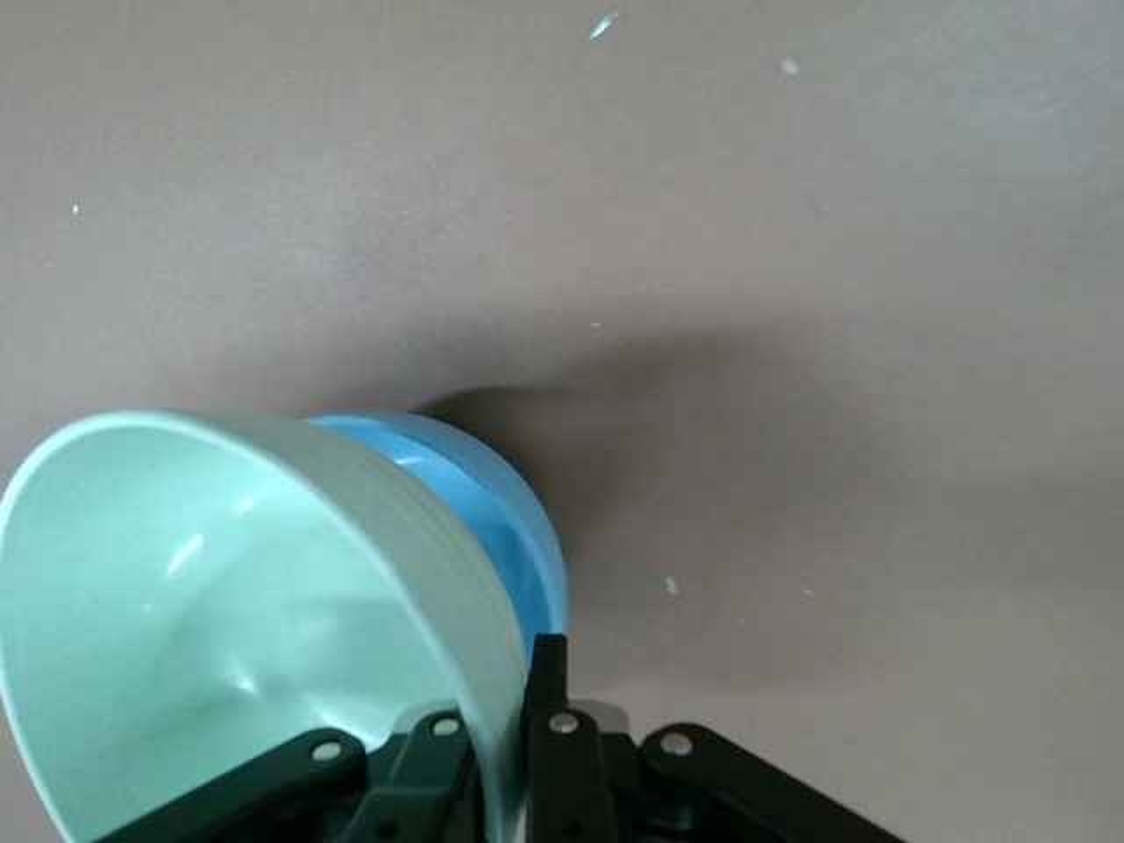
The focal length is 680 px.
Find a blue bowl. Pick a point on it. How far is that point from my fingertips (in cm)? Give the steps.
Where the fingertips would meet: at (521, 671), depth ≈ 16.4 cm
Blue bowl: at (450, 461), depth ≈ 20.9 cm
Ahead = object depth - fingertip depth = 20.9 - 16.4 = 4.5 cm
Right of the fingertips ≈ -2.5 cm
Down from the fingertips ≈ -4.8 cm
Distance = √(ahead² + right² + down²) = √(4.5² + (-2.5)² + (-4.8)²) = 7.0 cm
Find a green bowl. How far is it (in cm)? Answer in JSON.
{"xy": [229, 583], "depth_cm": 17.8}
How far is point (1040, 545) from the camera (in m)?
0.212
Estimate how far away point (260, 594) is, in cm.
18.2
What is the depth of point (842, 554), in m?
0.231
